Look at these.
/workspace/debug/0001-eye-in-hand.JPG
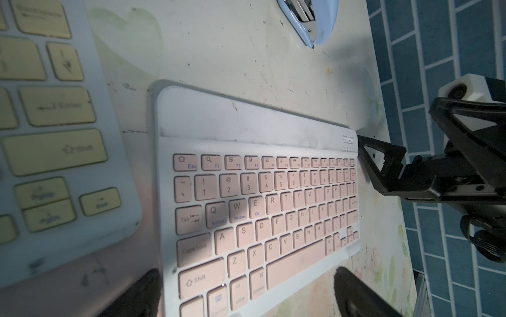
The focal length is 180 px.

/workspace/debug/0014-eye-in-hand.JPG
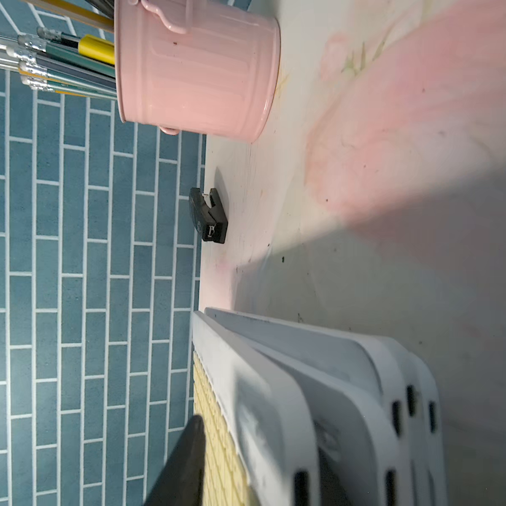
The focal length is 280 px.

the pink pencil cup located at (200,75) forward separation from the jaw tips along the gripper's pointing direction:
7 inches
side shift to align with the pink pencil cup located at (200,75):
left 1 inch
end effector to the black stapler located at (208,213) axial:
11 inches
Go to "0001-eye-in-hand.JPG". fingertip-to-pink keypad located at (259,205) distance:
2 inches
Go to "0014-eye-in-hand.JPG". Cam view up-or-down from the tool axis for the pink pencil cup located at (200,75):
up
